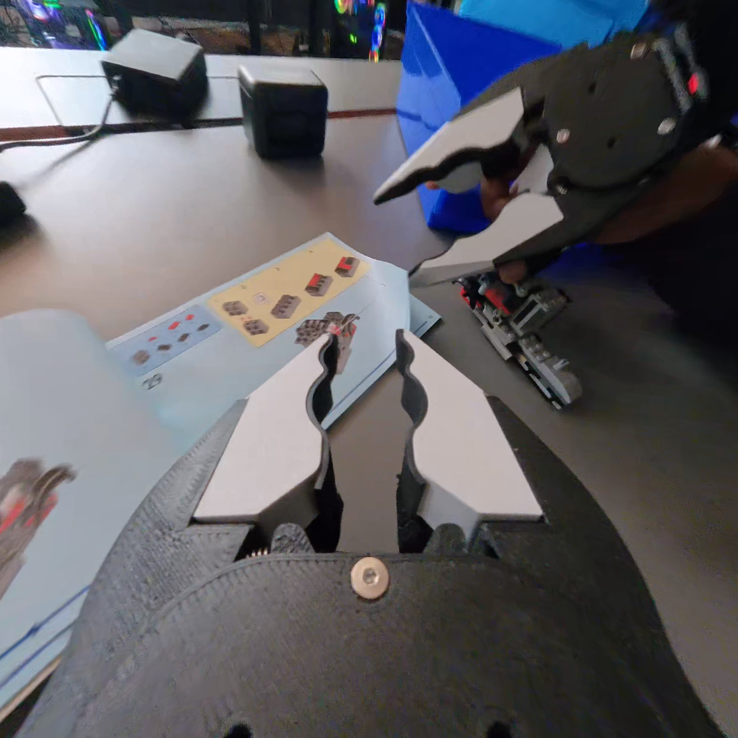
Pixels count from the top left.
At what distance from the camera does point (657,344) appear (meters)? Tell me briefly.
The estimated depth of point (657,344) from the camera is 0.291 m.
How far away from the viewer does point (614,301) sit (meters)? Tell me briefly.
The camera sees point (614,301) at a depth of 0.312 m.
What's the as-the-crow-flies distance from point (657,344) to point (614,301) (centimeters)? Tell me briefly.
A string stretched from point (657,344) to point (614,301) would measure 5.5 cm.
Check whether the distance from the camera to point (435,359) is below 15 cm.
Yes
